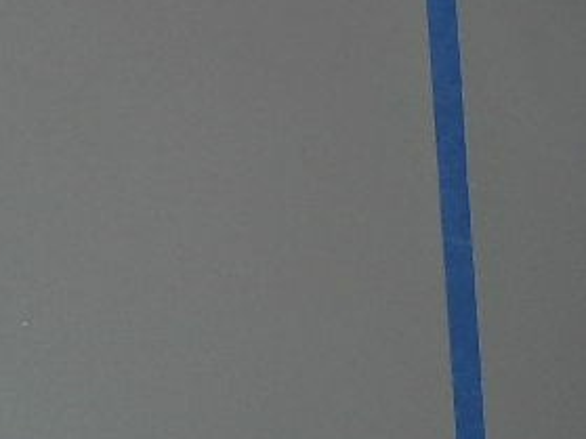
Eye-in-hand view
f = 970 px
Give the depth of the spot at x=324, y=211 relative to the camera. In cm, please.
The distance from the camera to the spot at x=324, y=211 is 34.2 centimetres.
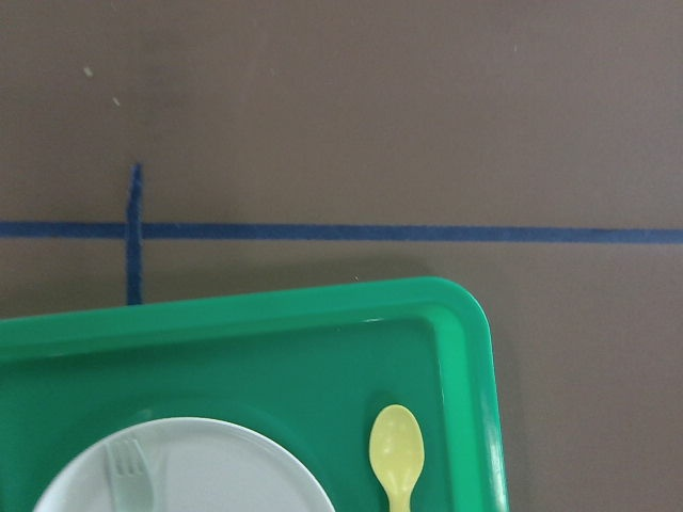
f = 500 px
Give the depth of the spot at x=216, y=161 relative to the camera. In cm, please.
The distance from the camera to the spot at x=216, y=161 is 30.4 centimetres.
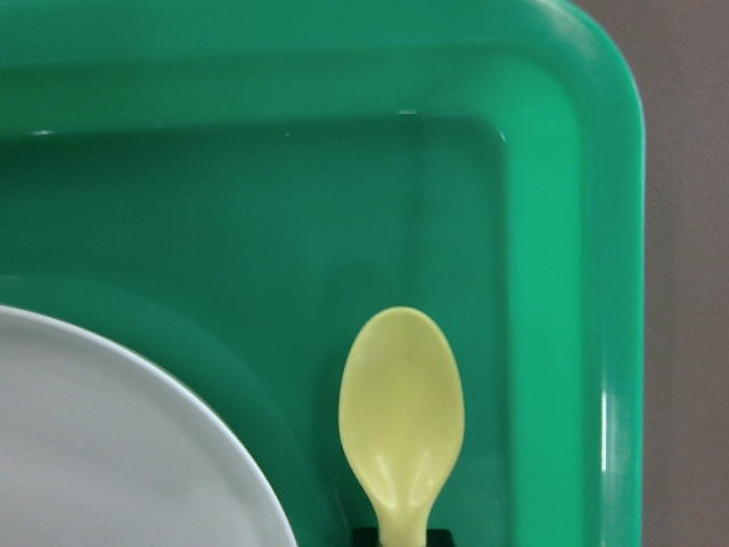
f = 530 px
Give the depth of the spot at x=187, y=282 relative to the camera. In cm, please.
The distance from the camera to the spot at x=187, y=282 is 15.5 centimetres.
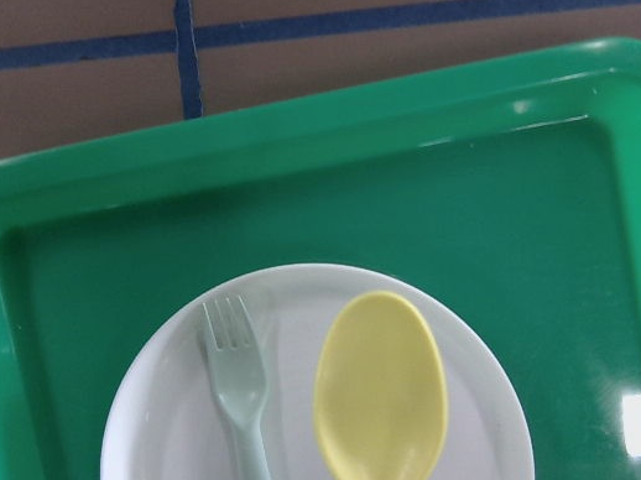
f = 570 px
Give the depth of the spot at x=451, y=340 relative to the camera. In cm, please.
The distance from the camera to the spot at x=451, y=340 is 24.2 centimetres.
